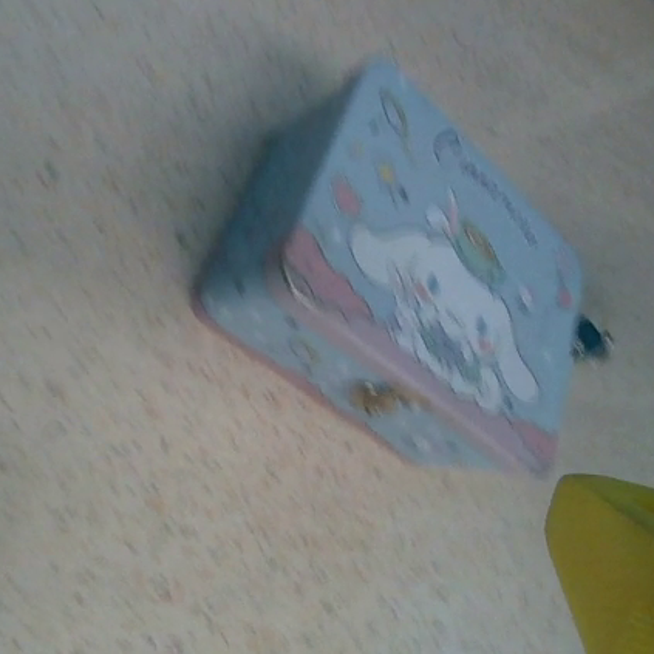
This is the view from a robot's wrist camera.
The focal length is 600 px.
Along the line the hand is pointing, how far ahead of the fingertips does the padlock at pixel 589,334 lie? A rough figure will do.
Approx. 311 millimeters.
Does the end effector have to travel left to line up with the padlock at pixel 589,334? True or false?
False.
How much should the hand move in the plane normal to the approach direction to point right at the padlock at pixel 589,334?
250 millimeters to the right, 161 millimeters down.
